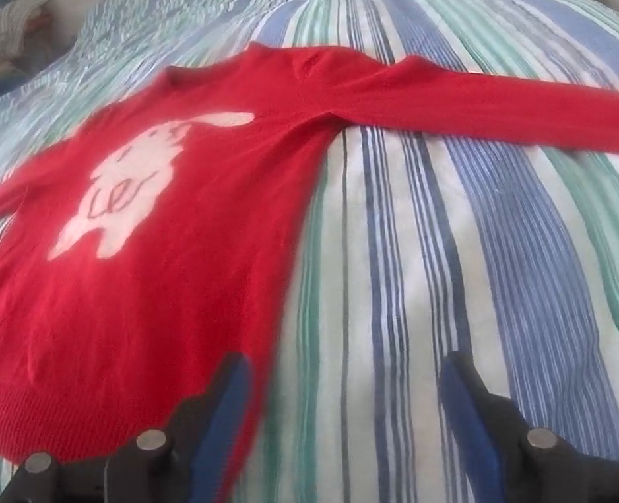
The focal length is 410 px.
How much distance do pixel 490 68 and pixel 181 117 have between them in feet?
1.082

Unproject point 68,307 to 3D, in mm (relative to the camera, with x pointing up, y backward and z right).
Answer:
(-38, -248, -170)

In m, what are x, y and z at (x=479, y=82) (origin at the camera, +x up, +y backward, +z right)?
(0.154, -0.322, 0.151)

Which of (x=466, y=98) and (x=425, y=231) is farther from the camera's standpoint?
(x=466, y=98)

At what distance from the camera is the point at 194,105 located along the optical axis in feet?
1.435

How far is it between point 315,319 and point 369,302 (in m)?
0.029

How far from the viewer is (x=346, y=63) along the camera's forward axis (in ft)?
1.284

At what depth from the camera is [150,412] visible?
181mm

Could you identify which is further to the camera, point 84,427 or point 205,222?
point 205,222

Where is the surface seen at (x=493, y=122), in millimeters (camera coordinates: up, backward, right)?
(99, -276, 139)

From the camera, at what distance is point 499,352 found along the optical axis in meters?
0.164

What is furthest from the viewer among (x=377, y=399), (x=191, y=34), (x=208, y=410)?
(x=191, y=34)

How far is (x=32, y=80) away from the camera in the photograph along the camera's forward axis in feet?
3.801

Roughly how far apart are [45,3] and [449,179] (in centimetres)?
260.0

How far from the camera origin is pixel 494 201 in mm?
224

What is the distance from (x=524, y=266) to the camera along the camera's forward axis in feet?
0.619

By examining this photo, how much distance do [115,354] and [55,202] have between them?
25.9 centimetres

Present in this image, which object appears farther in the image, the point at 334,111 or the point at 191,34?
the point at 191,34

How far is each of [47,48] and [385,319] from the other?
2.615 m

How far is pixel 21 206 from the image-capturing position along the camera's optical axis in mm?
395

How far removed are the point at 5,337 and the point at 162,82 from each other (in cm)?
37.8

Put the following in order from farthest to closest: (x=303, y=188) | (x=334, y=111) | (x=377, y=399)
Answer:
(x=334, y=111) > (x=303, y=188) > (x=377, y=399)

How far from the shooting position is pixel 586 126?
248mm
